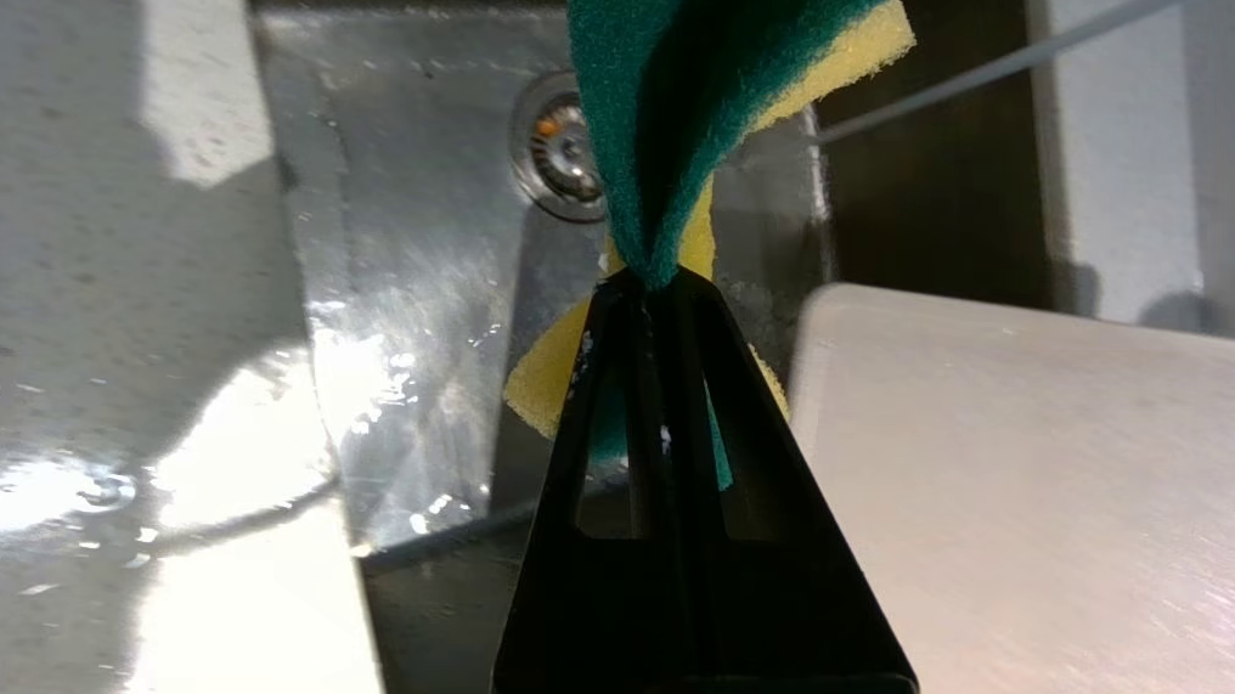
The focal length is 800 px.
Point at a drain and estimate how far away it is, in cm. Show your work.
Pixel: (550, 152)
Edge pixels: (535, 81), (567, 219)
Size in pixels = √((567 - 535)² + (219 - 81)²) = 142 px
Real size ≈ 10.8 cm
Distance from the camera = focal length × real size / size in pixels = 800 × 10.8 / 142 = 60.8 cm
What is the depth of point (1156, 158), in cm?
62.0
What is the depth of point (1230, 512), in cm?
30.1
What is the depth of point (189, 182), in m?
0.302
